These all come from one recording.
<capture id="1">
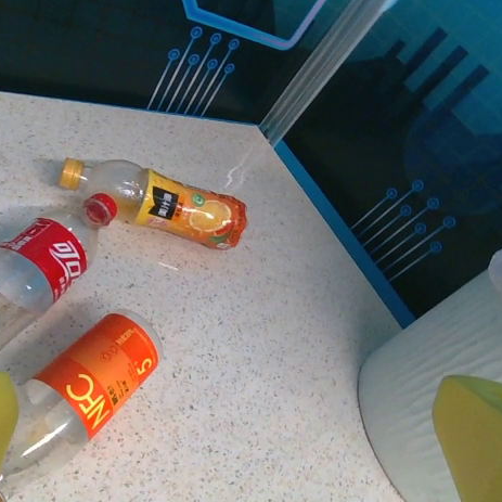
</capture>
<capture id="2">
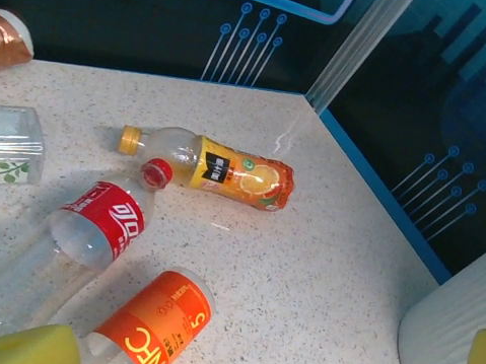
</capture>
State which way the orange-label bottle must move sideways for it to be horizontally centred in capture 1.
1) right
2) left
1)
